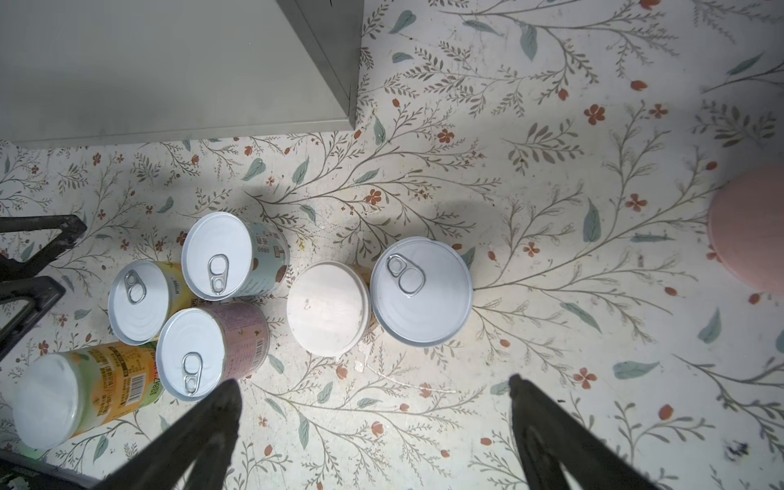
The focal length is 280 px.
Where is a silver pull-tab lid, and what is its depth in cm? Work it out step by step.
Position in the image: (134, 286)
Edges: (130, 270), (139, 302)
Size in the image = √((139 − 130)² + (302 − 270)²) = 33 px
True size ≈ 3.1 cm
Depth = focal length × true size ÷ size in the image = 280 × 3.1 ÷ 33 = 26.3 cm
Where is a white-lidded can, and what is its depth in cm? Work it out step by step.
Position in the image: (235, 254)
Edges: (220, 299), (247, 222)
Size in the image = √((247 − 220)² + (299 − 222)²) = 82 px
True size ≈ 6.8 cm
Depth = focal length × true size ÷ size in the image = 280 × 6.8 ÷ 82 = 23.2 cm
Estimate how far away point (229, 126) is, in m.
0.310
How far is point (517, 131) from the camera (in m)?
0.256
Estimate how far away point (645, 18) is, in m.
0.241
